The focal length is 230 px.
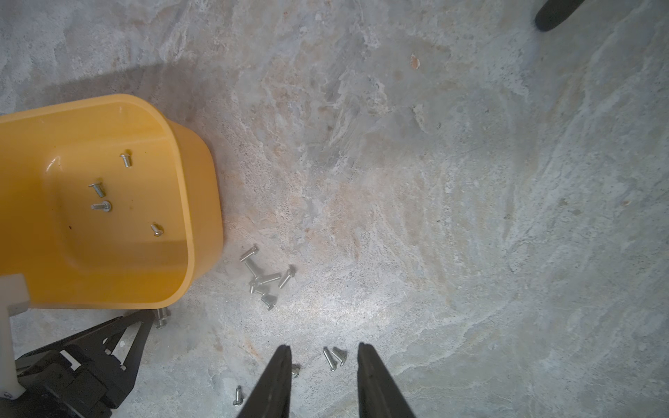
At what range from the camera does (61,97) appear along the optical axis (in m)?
0.270

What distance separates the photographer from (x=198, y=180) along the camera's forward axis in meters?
0.205

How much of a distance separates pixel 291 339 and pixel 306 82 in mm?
249

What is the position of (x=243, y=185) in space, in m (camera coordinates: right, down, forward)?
(-0.086, -0.034, 0.247)

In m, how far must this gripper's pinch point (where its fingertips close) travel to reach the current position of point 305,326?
0.174

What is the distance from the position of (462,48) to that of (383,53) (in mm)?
65

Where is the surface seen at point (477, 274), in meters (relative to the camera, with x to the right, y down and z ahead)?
(0.143, 0.047, 0.220)

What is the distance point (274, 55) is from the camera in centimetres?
22.3

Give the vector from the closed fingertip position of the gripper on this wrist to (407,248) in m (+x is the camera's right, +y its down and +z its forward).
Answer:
(0.079, -0.025, 0.132)

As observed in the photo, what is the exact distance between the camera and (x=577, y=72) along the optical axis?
0.607 feet

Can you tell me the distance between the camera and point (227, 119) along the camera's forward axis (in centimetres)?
24.0

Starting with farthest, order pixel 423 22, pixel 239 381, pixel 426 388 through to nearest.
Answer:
pixel 239 381 → pixel 426 388 → pixel 423 22

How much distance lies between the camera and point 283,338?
0.264 metres

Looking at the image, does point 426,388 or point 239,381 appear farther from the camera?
point 239,381

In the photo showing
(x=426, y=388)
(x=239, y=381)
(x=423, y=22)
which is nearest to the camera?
(x=423, y=22)

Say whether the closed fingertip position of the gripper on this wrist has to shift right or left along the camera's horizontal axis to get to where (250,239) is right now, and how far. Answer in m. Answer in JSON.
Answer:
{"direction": "left", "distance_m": 0.081}

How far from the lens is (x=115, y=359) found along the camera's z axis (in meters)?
0.240

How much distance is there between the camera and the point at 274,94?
0.749 feet

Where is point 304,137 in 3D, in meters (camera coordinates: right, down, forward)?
(-0.020, -0.076, 0.229)

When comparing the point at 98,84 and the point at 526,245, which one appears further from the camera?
the point at 98,84

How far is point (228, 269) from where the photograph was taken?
264mm

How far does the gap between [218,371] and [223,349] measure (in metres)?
0.030

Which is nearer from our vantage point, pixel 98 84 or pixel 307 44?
pixel 307 44

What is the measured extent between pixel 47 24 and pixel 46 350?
0.323 metres

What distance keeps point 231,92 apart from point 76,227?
252 millimetres

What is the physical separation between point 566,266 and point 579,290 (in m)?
0.024

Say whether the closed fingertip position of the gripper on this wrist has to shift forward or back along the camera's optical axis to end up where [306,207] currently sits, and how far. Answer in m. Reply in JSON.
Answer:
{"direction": "forward", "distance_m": 0.143}
